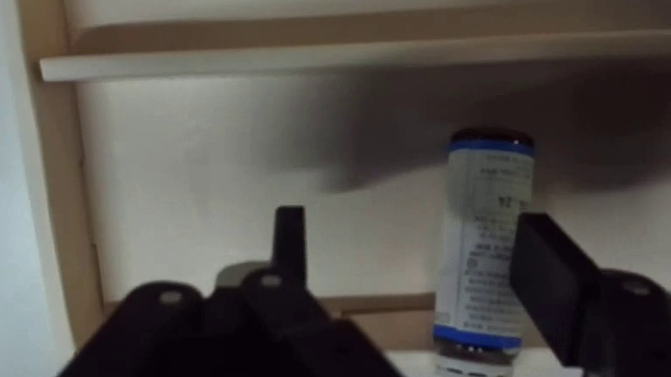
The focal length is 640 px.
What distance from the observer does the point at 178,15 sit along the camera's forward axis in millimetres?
190

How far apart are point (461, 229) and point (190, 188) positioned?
0.086 m

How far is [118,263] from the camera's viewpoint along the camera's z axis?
0.212 m

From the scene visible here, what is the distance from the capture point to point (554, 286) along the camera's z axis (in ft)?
0.480

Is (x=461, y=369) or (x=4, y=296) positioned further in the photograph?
(x=4, y=296)

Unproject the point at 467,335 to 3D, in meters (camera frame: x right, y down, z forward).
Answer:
(0.037, 0.042, 0.184)

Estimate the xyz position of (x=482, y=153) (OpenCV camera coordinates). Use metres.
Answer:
(0.041, -0.010, 0.181)

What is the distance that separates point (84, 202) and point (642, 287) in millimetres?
161

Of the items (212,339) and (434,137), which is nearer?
(212,339)

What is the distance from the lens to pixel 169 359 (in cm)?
10.4

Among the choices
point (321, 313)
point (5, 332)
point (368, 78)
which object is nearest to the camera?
point (321, 313)

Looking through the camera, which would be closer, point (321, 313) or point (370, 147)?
point (321, 313)

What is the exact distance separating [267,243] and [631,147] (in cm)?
11.9

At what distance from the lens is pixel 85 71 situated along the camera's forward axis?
17.0cm

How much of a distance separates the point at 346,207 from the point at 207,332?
3.93 inches

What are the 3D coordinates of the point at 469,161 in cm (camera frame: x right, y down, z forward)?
(3.7, -0.8, 18.3)

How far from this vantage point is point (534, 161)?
187 mm

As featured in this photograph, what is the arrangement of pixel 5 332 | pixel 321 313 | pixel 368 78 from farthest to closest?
1. pixel 5 332
2. pixel 368 78
3. pixel 321 313

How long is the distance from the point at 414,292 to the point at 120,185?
0.340ft

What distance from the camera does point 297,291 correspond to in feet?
0.395

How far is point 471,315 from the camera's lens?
18.4 centimetres

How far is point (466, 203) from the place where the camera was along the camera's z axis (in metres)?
0.184

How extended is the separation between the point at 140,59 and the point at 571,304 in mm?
122
